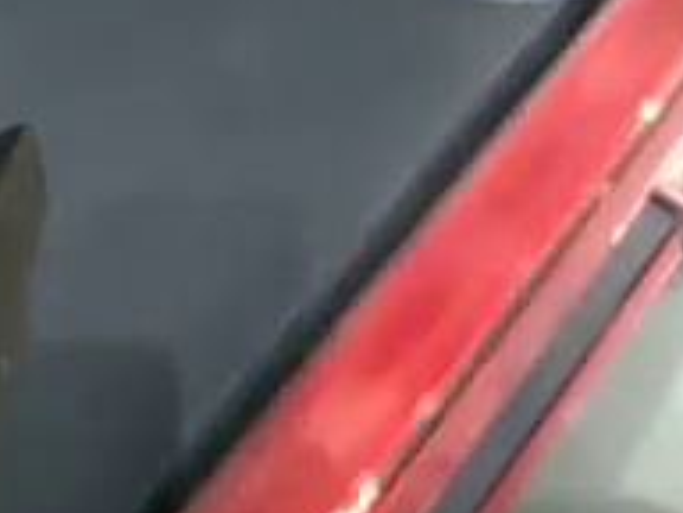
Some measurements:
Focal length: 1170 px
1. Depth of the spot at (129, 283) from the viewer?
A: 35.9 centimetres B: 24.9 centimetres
B
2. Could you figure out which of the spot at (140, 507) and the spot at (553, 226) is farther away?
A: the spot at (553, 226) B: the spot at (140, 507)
A
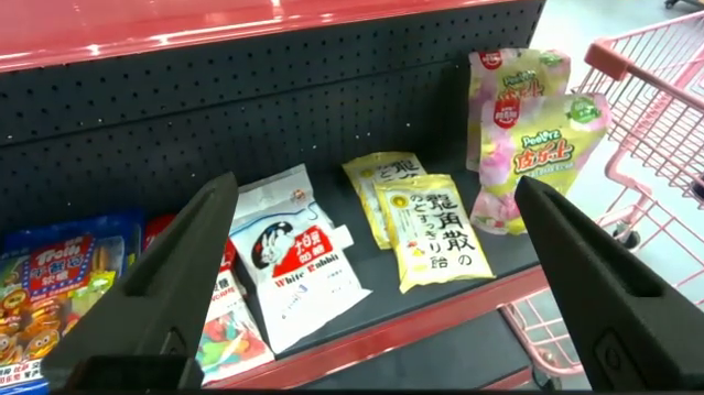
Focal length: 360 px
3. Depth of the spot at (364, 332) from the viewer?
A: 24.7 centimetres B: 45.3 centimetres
B
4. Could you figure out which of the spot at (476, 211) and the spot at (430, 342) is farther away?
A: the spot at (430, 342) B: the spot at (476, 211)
A
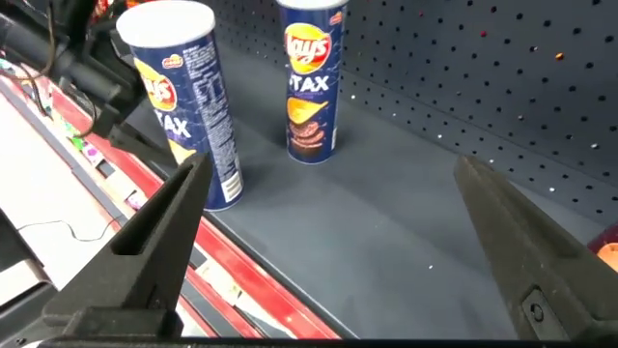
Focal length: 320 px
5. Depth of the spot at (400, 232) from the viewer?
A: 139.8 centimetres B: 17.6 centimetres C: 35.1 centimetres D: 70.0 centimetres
C
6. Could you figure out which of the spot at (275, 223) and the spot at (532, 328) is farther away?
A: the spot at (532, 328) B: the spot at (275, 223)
B
